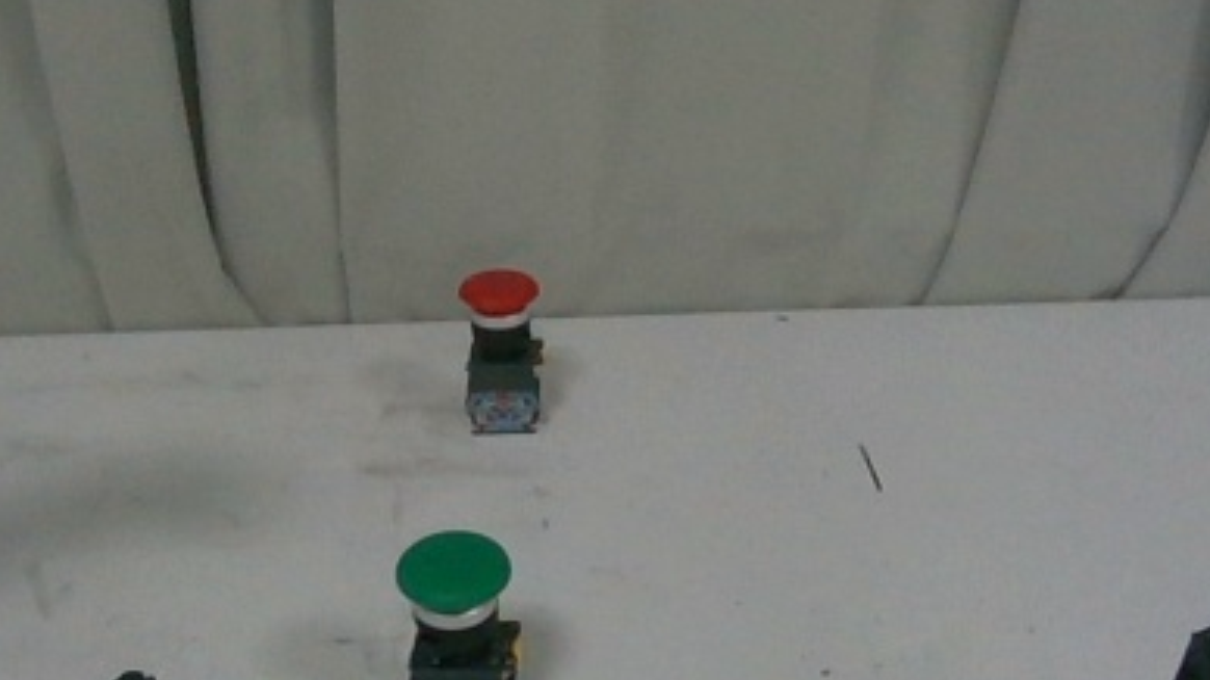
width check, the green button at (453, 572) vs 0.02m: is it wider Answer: Yep.
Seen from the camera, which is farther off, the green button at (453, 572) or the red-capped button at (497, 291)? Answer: red-capped button
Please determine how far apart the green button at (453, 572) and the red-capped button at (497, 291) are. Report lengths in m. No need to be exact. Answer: 0.21
